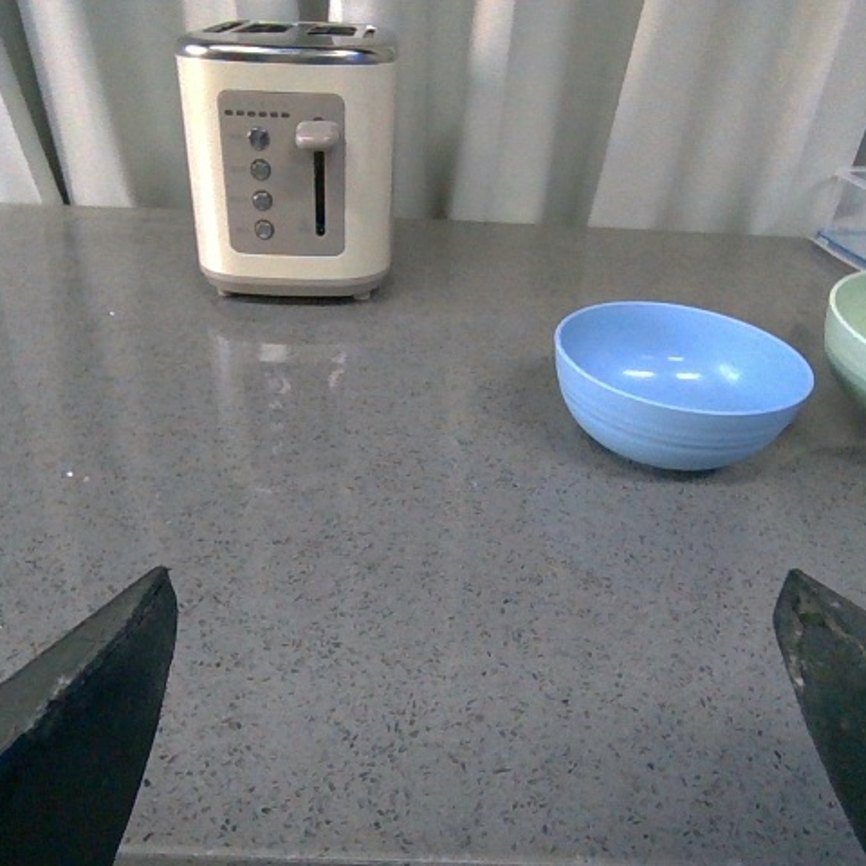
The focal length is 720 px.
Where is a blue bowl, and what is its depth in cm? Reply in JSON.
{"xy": [677, 386], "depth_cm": 43.5}
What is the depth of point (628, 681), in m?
0.270
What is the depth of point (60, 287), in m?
0.583
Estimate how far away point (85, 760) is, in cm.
7.6
